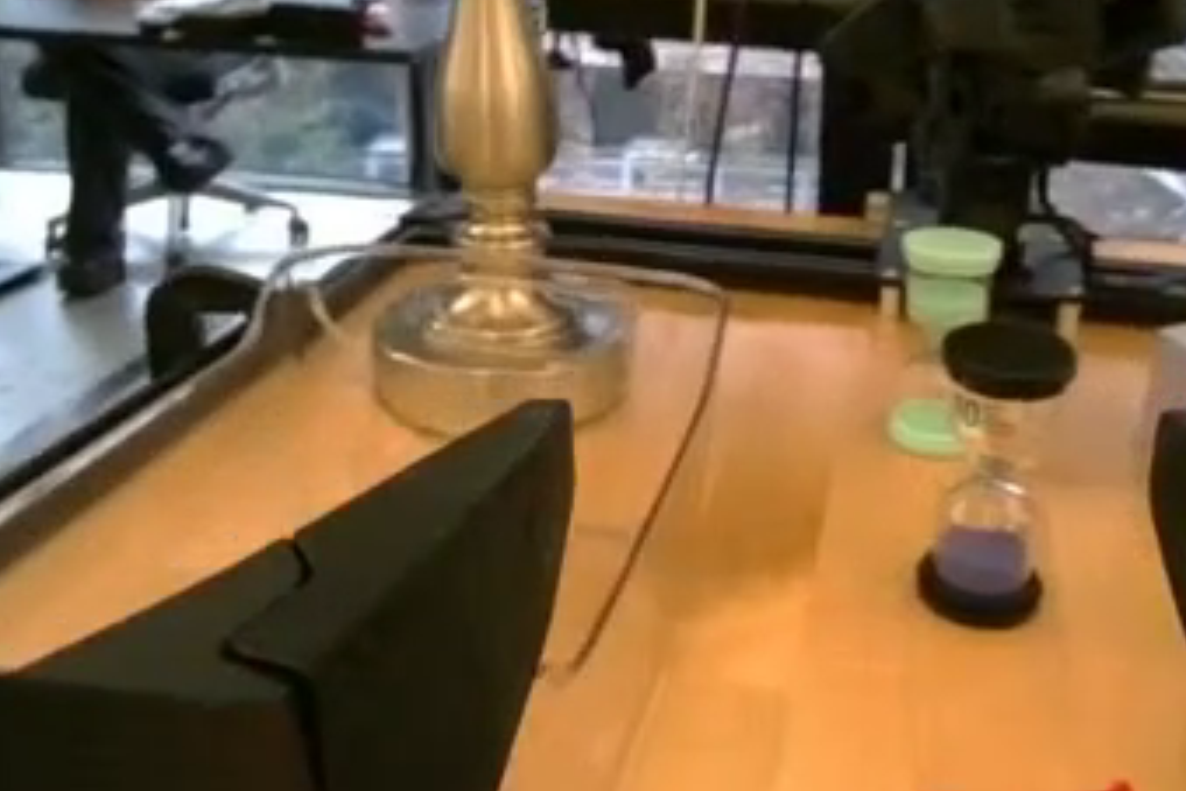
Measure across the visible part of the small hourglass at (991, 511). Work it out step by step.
Physical span: about 10.7 cm
Edge pixels: (978, 623), (1014, 325)
Span in the image = sqrt((1014 - 978)^2 + (623 - 325)^2) = 300 px
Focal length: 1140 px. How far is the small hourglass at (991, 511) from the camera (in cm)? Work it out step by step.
Distance from the camera = focal length * physical span / span in the image = 1140 * 10.7 / 300 = 40.7 cm
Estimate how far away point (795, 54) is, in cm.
113.9
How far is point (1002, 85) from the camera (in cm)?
60.7
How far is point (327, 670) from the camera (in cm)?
6.0
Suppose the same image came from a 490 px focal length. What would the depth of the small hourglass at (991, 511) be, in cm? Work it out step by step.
Distance from the camera = focal length * physical span / span in the image = 490 * 10.7 / 300 = 17.5 cm
